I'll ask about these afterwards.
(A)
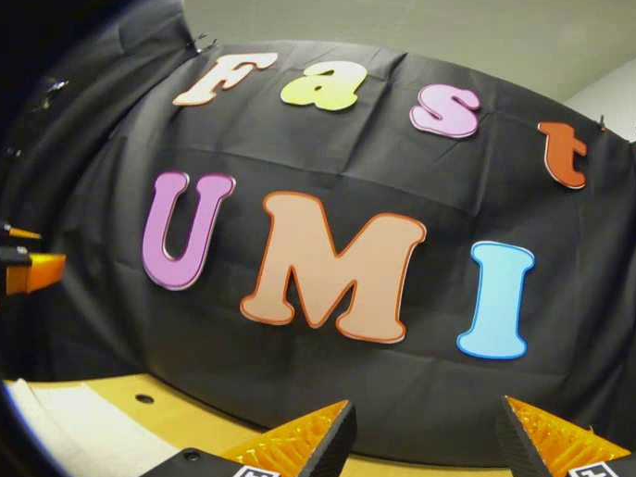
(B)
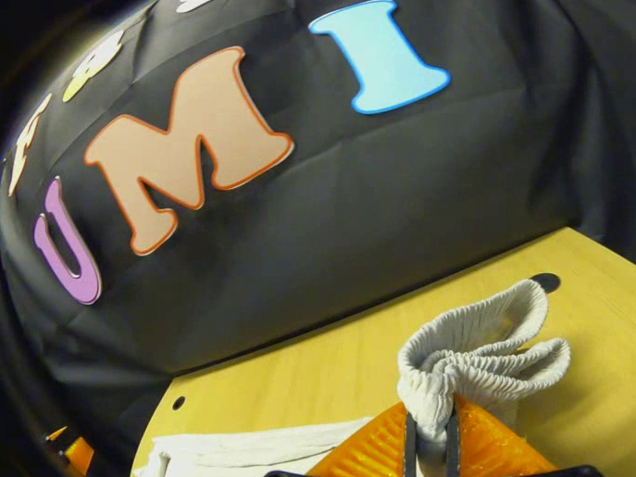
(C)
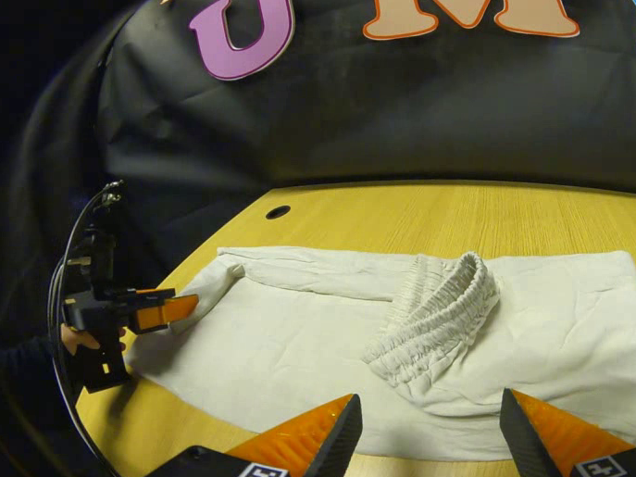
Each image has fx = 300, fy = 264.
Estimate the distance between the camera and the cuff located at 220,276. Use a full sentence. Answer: The distance between the lens and the cuff located at 220,276 is 46.6 cm.
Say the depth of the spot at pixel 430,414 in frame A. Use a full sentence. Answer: The spot at pixel 430,414 in frame A appears at a camera distance of 50.2 cm.
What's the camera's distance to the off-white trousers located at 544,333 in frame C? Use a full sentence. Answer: Along the camera's viewing axis, the off-white trousers located at 544,333 in frame C is 17.6 cm out.
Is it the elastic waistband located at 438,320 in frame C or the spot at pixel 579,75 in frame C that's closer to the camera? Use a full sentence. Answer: Of the elastic waistband located at 438,320 in frame C and the spot at pixel 579,75 in frame C, the one in front from the camera's view is the elastic waistband located at 438,320 in frame C.
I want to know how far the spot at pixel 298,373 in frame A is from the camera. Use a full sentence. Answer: The z-distance from the camera to the spot at pixel 298,373 in frame A is 60.8 cm.
